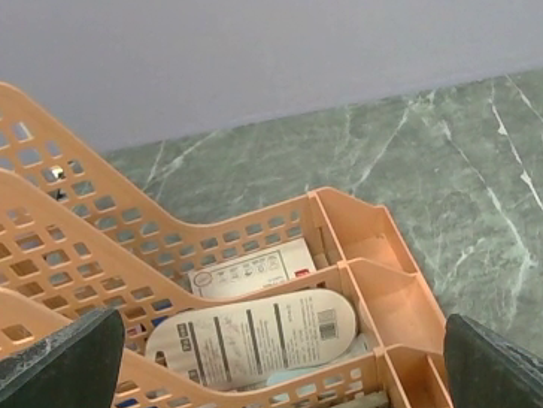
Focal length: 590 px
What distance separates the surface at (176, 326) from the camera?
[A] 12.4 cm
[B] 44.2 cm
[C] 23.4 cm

[B] 44.2 cm

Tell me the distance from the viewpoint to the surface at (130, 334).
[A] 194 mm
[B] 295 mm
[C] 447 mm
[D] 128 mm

[C] 447 mm

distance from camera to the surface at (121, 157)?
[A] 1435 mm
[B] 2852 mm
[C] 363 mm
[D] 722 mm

[D] 722 mm

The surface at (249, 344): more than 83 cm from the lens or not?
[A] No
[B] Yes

[A] No

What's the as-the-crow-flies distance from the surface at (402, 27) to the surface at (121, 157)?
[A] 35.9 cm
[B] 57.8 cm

[A] 35.9 cm

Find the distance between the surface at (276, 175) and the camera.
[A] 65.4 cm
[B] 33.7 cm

[A] 65.4 cm

